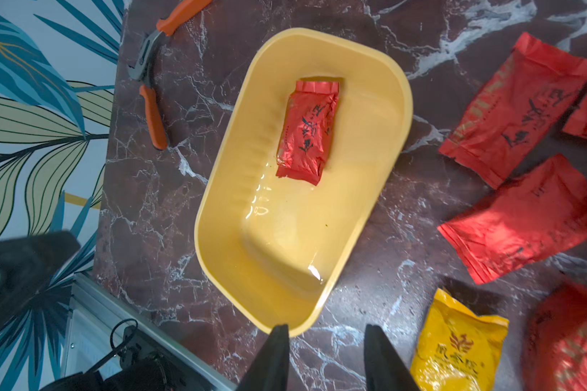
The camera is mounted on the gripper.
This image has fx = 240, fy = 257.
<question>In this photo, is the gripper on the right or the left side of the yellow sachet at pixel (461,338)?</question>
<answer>left</answer>
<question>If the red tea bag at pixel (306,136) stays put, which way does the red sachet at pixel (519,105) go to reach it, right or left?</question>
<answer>left</answer>
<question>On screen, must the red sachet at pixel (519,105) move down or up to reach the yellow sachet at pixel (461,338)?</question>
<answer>down</answer>
